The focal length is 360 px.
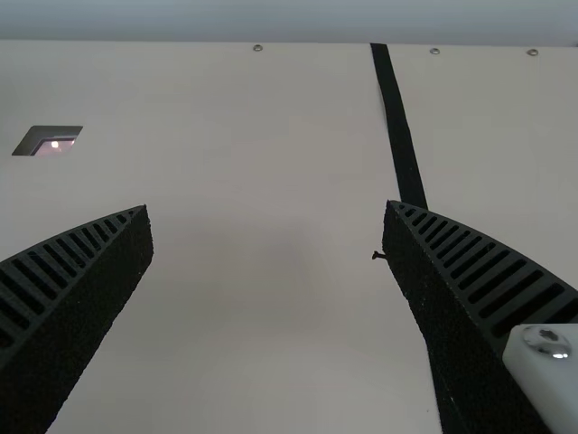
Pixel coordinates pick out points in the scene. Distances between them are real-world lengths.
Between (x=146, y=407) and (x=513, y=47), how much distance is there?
24.89 inches

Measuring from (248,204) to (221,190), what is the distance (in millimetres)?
33

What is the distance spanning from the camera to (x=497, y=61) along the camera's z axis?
49.2 centimetres

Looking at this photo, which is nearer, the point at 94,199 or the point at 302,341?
the point at 302,341

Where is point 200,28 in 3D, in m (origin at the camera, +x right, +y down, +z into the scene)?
(-0.140, -0.296, 0.554)

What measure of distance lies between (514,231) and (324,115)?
0.233m

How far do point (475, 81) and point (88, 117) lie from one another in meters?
0.491

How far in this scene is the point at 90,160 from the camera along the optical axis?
1.246 feet

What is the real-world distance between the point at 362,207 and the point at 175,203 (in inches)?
7.04

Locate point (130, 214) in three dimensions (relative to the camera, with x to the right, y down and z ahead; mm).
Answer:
(-50, -1, 110)

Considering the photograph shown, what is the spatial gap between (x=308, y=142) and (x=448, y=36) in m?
0.341

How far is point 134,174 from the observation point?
0.365m

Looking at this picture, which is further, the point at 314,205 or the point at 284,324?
the point at 314,205

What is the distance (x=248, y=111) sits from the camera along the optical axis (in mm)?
426

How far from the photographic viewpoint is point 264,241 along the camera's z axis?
1.030 ft

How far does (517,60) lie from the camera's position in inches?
19.43

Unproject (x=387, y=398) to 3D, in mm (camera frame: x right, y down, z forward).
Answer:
(67, 123, 239)

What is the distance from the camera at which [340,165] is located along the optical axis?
1.213ft

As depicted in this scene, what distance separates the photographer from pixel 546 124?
41.1 centimetres

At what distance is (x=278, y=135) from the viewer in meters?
0.399

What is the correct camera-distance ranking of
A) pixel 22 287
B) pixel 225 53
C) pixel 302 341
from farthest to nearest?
1. pixel 225 53
2. pixel 302 341
3. pixel 22 287

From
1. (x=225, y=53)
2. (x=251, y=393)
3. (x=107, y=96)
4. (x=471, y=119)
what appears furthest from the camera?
(x=225, y=53)

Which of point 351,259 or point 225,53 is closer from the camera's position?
point 351,259
